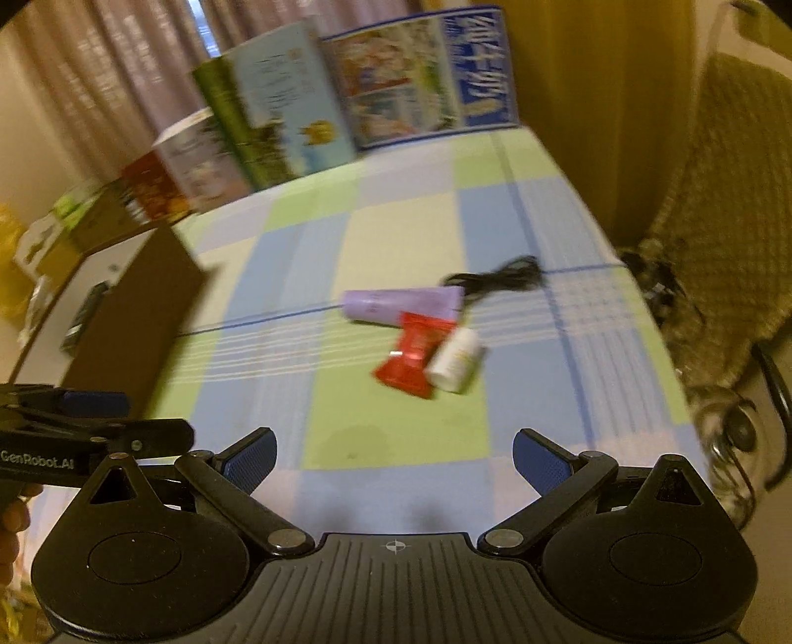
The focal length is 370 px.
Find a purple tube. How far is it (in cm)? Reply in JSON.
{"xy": [380, 307], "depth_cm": 33.7}
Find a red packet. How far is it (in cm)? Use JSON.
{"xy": [424, 334], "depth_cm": 29.9}
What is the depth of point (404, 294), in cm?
33.7
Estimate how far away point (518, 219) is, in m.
0.39
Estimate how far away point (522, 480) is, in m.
0.23
